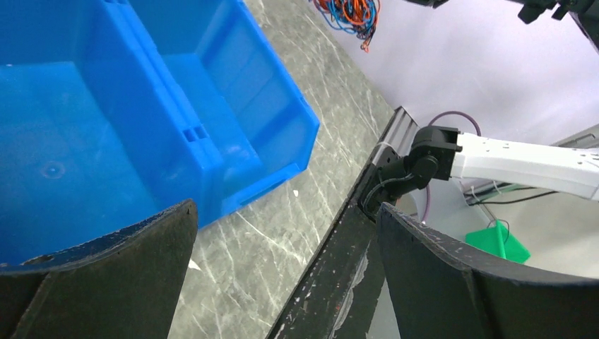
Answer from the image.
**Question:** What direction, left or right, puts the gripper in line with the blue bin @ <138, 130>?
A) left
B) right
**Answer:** A

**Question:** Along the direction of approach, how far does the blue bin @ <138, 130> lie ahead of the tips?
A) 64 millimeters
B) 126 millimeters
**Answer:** B

